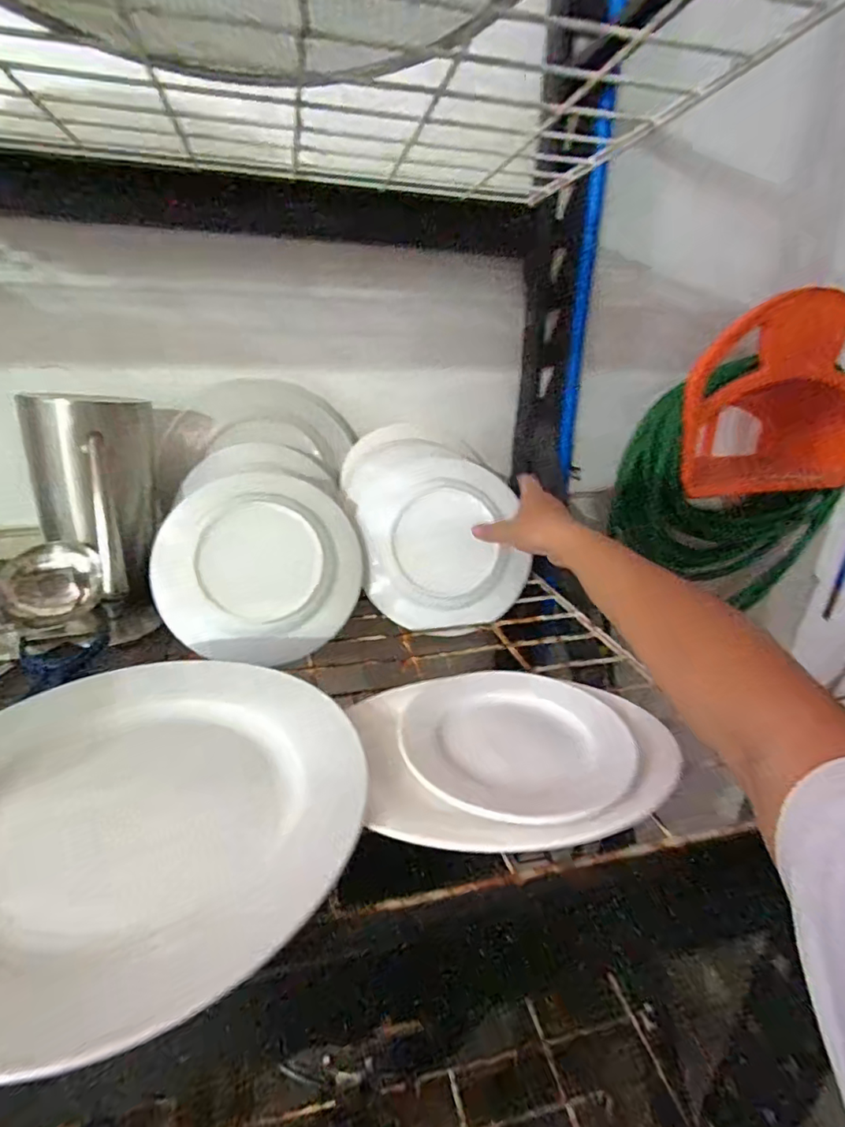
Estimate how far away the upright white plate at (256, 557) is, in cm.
52.9
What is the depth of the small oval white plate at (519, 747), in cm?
37.1
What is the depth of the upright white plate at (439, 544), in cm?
60.2
